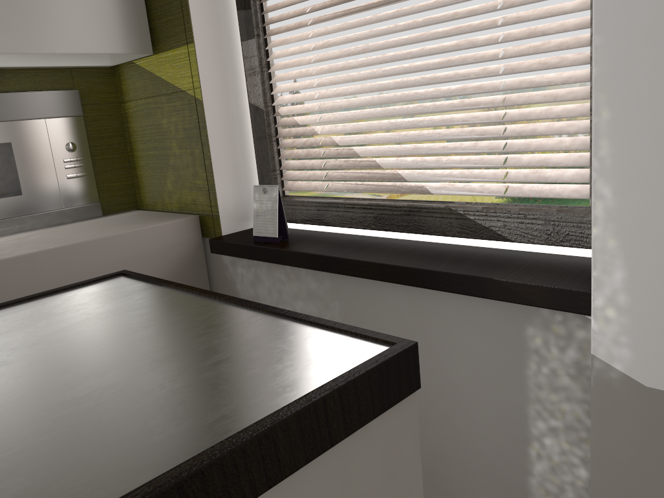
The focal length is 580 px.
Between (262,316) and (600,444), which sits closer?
(262,316)

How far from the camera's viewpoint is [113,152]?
2.21 m

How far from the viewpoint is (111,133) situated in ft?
7.21

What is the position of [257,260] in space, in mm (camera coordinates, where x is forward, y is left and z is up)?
(1735, 226, -34)

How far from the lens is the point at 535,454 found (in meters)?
1.27

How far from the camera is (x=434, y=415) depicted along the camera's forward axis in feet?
4.77

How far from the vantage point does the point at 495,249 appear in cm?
140

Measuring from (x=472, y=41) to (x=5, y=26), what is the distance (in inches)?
50.5

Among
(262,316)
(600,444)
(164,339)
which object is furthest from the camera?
(600,444)

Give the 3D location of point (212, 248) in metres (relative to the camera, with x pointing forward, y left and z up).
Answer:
(1.89, 0.39, 0.00)

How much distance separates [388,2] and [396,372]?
1186 millimetres

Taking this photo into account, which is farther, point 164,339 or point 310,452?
point 164,339

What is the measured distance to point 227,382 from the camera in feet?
1.85

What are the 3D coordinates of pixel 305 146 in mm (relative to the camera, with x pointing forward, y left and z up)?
(1821, 85, 326)

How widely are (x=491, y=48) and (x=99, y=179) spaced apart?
30.4 feet

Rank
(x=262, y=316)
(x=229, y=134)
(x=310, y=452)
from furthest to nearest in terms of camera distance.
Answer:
1. (x=229, y=134)
2. (x=262, y=316)
3. (x=310, y=452)

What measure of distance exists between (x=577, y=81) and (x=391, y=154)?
1.73 ft

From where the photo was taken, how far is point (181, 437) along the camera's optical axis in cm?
47

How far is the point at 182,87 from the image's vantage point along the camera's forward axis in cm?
189

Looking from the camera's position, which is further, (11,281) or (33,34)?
(33,34)

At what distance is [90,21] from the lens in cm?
178

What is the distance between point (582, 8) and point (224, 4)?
3.75 feet

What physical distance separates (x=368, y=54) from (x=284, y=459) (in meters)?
10.0
